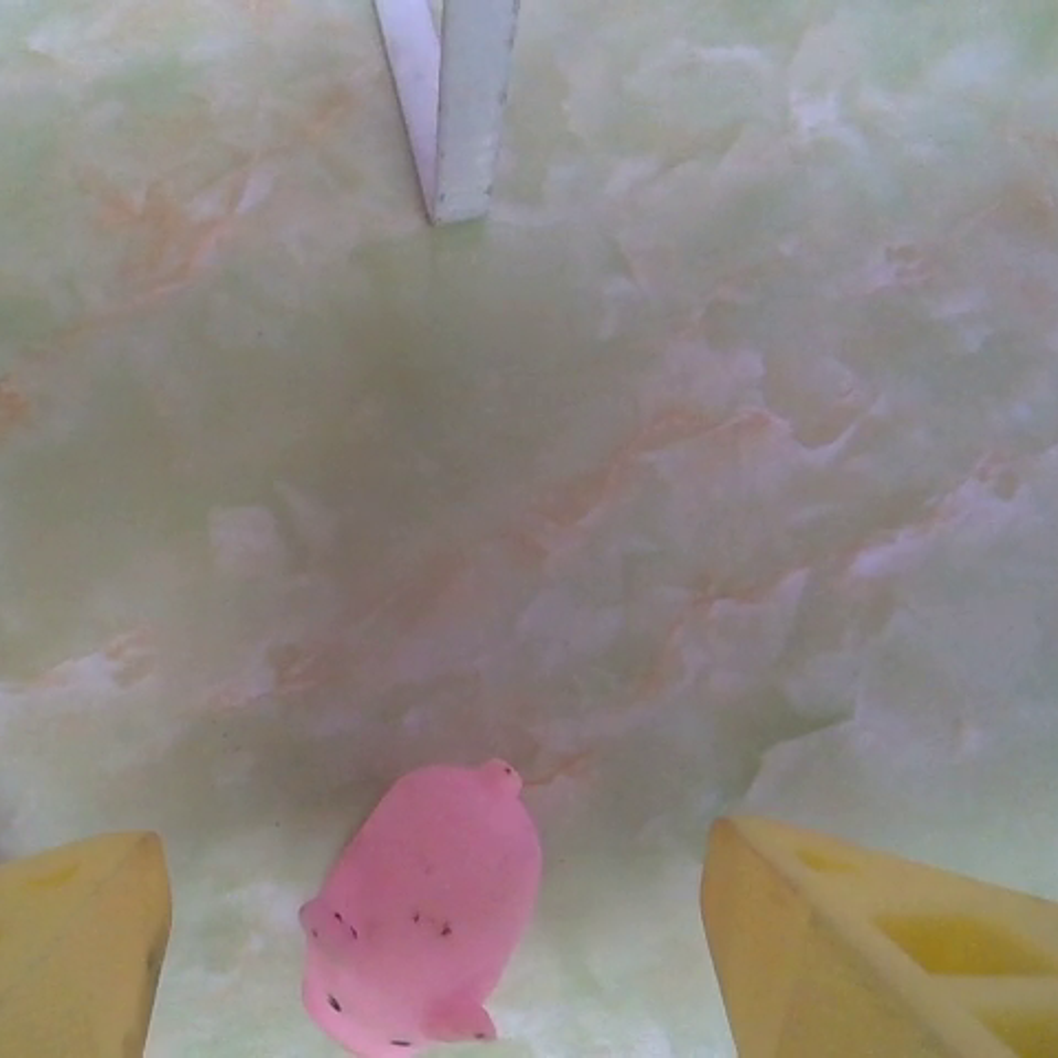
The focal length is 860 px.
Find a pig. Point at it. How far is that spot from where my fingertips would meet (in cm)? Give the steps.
Where the fingertips would meet: at (436, 866), depth ≈ 9.3 cm
Pig: at (422, 909), depth ≈ 12.6 cm
Ahead = object depth - fingertip depth = 12.6 - 9.3 = 3.3 cm
Right of the fingertips ≈ -0.2 cm
Down from the fingertips ≈ 1.9 cm
Distance = √(ahead² + right² + down²) = √(3.3² + (-0.2)² + 1.9²) = 3.8 cm
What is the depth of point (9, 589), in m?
0.163
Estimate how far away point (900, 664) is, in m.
0.162
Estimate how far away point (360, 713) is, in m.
0.159
